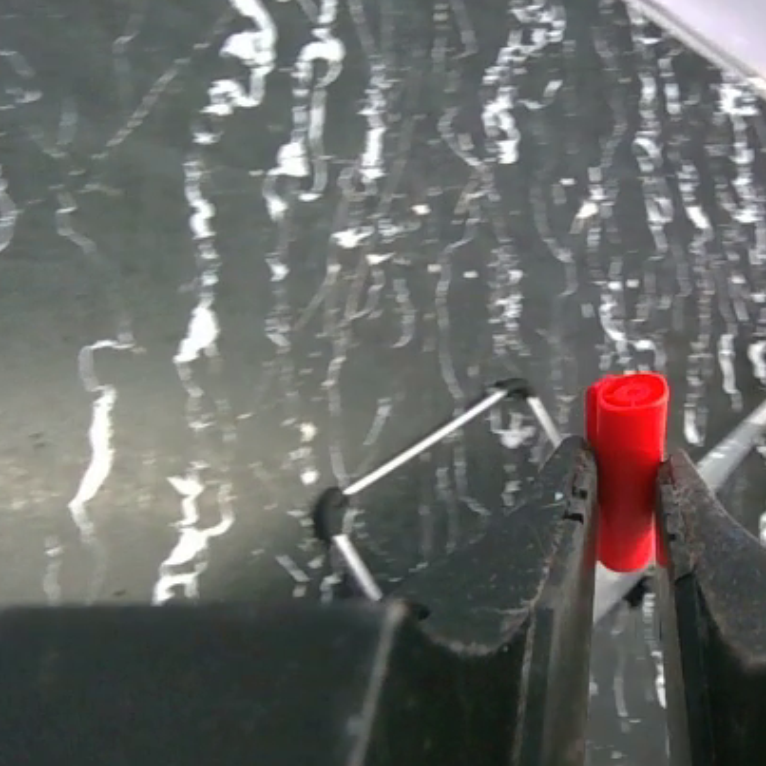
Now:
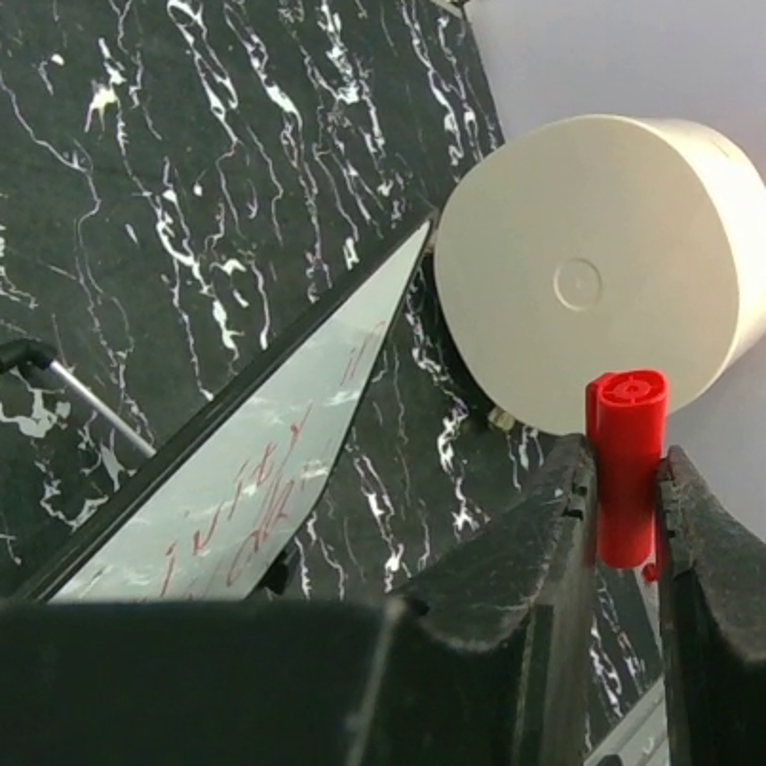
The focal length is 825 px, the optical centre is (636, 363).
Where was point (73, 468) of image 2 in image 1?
[526, 474]
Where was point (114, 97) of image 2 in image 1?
[595, 210]
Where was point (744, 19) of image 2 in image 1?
out of view
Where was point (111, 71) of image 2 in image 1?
[593, 191]
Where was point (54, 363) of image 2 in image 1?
[531, 398]
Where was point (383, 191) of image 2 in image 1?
[757, 298]
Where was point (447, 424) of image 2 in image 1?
out of view
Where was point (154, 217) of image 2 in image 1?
[601, 301]
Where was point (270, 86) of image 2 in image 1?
[692, 206]
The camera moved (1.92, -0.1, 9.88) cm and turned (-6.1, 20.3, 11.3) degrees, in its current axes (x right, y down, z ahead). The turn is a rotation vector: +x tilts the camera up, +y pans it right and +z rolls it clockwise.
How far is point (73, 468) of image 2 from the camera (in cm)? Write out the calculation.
Match in image 1: (526, 474)
Lens distortion: too large to triangulate
Depth by eye: about 36.2 cm
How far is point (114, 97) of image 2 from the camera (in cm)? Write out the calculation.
Match in image 1: (595, 210)
Lens distortion: too large to triangulate
Depth by eye: about 44.3 cm
